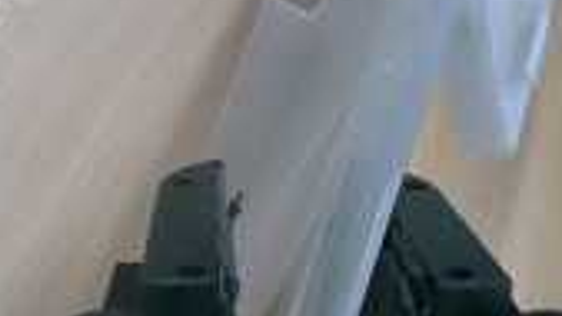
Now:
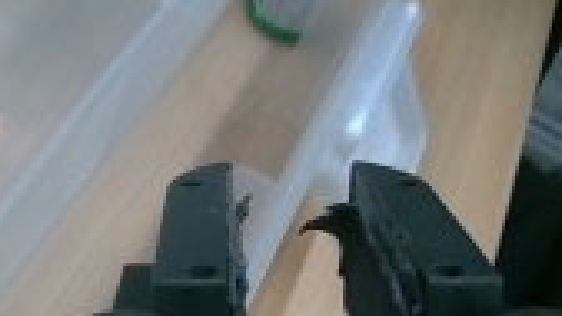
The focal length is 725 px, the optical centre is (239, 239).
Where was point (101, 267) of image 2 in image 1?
[115, 163]
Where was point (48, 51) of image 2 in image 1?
out of view
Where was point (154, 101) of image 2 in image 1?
out of view
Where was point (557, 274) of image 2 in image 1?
out of view
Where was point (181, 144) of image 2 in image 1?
out of view
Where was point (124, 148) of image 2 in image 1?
[135, 3]
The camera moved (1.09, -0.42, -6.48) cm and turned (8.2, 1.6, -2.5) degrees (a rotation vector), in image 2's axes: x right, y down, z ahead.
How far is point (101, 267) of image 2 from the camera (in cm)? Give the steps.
Match in image 1: (115, 163)
Lens distortion: small
Corrected for the turn = (115, 163) rotated by (-8.2, -1.6, 2.5) degrees = (96, 261)
Shift in y = 261 - 267 = -6 px, too small to triangulate
Estimated depth ≈ 25.7 cm
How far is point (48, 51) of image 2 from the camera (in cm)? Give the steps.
Match in image 1: out of view, so can't triangulate
Estimated depth ≈ 30.2 cm
